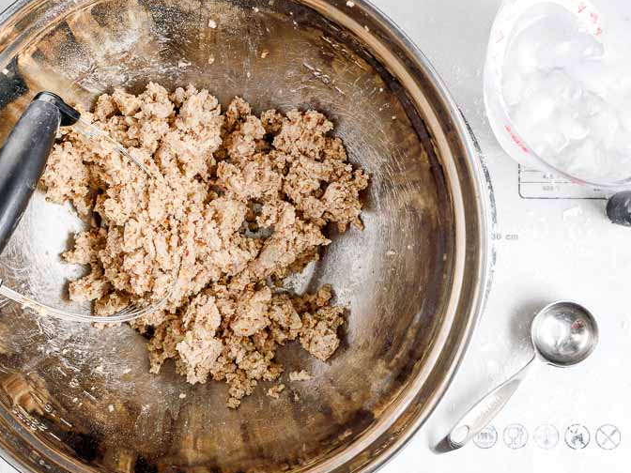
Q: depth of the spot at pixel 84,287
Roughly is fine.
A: ~53 cm.
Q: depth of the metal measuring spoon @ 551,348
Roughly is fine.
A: ~56 cm.
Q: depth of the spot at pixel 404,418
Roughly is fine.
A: ~49 cm.
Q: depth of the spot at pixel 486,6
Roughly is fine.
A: ~57 cm.
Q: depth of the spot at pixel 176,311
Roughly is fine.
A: ~53 cm.
